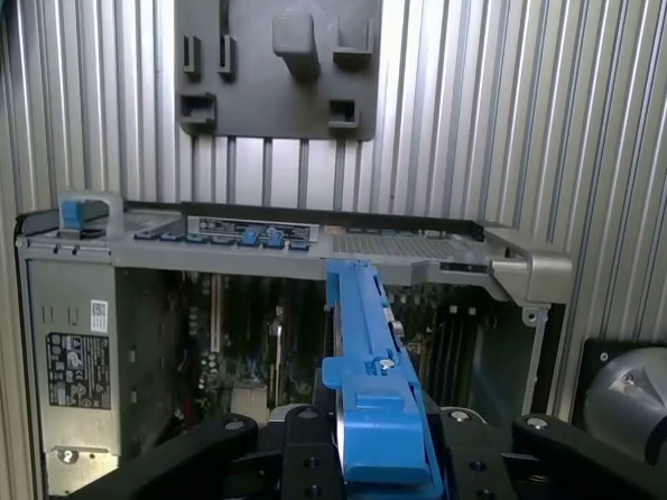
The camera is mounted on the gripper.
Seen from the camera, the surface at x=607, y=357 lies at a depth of five hundred thirty-two millimetres.
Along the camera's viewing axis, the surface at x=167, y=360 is four hundred sixty-nine millimetres out.
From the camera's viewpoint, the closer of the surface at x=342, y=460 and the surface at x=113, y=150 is the surface at x=342, y=460.
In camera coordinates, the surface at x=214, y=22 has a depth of four hundred forty-two millimetres.
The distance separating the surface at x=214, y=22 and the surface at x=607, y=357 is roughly five hundred eighty millimetres.
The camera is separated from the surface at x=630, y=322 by five hundred twenty-eight millimetres.
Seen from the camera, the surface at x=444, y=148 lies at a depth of four hundred eighty millimetres.
